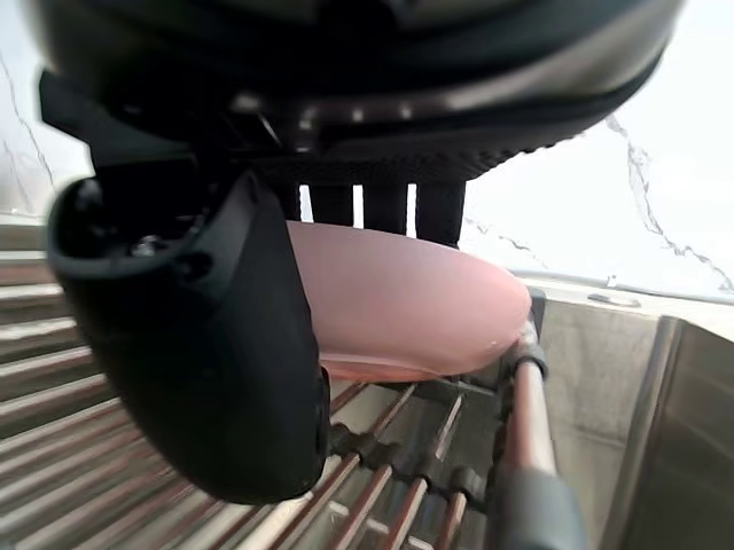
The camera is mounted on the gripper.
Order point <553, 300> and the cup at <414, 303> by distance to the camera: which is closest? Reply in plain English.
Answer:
The closer one is the cup at <414, 303>.
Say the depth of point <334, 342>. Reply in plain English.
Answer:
About 0.081 m.
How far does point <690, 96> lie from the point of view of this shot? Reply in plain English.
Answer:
It's roughly 0.279 m from the lens.
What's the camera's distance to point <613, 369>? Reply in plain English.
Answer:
Roughly 0.185 m.
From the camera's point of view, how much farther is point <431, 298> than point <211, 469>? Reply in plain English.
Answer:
About 0.027 m further away.
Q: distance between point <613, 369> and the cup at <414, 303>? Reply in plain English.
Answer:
It's about 0.160 m.
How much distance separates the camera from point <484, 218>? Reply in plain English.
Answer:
0.352 m or so.
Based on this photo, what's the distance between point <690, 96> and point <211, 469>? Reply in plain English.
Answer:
Straight line: 0.409 m.
